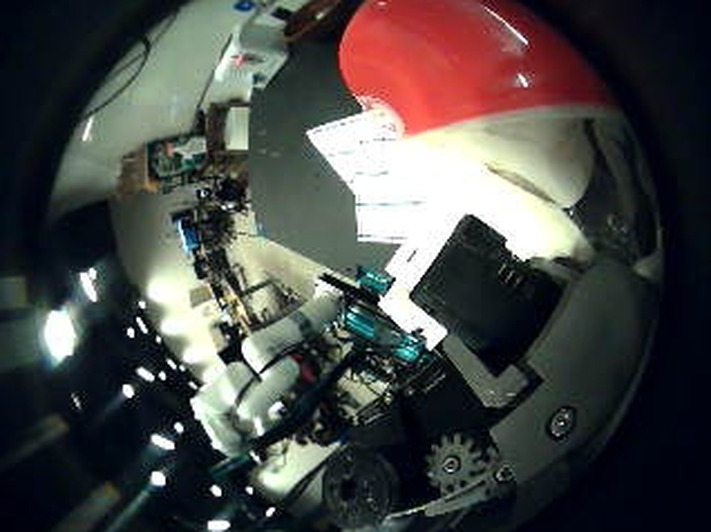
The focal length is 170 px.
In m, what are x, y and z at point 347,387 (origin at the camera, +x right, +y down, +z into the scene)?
(-0.128, 2.118, 2.569)

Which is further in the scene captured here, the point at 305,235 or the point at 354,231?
the point at 305,235

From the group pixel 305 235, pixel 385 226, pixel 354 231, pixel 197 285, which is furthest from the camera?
pixel 197 285

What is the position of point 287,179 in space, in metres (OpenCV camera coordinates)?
(-0.186, -0.235, 0.413)

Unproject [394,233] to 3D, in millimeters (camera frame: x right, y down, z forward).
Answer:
(61, -50, 257)

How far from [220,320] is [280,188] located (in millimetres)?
6072

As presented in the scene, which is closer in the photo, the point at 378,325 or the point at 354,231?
the point at 354,231

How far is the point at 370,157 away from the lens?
23.9cm

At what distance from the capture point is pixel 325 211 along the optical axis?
366 millimetres

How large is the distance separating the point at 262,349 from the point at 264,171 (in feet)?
1.754

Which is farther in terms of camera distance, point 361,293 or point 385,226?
point 361,293

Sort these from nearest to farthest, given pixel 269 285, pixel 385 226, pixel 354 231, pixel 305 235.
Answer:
pixel 385 226 → pixel 354 231 → pixel 305 235 → pixel 269 285

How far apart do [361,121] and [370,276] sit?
0.299m

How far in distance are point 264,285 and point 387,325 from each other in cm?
250.0

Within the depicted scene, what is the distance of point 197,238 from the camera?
312.2 centimetres

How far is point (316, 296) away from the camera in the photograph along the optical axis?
1.995 feet

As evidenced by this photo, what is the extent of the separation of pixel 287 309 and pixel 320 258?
1871mm

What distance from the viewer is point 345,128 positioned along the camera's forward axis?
24.3 cm

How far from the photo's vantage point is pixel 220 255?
4009mm

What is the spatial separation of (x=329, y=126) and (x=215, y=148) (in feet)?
3.804

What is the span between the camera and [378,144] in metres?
0.218

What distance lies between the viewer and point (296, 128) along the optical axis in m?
0.329

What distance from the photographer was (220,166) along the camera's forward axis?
0.912m
